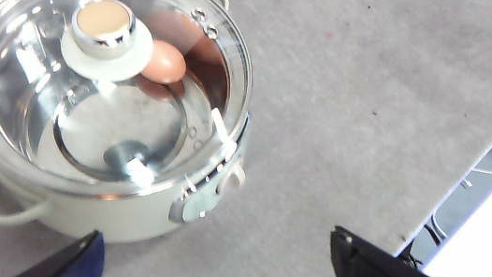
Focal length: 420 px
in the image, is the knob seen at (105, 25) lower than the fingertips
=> No.
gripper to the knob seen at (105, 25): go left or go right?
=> Easy: left.
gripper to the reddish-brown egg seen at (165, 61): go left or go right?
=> Easy: left.
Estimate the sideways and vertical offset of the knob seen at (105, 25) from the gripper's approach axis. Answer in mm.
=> Move the gripper 82 mm left and 53 mm up.
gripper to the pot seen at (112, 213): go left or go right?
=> Easy: left.
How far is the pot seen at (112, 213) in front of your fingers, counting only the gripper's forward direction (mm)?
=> Roughly 184 mm.
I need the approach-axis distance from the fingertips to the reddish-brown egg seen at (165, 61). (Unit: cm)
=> Approx. 33.9 cm.
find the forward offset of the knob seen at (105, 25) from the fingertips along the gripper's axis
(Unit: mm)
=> Still 210 mm.
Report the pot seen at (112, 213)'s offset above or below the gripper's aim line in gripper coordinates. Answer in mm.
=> The TCP, moving up or down in gripper coordinates to center on the pot seen at (112, 213), needs to go 88 mm down.
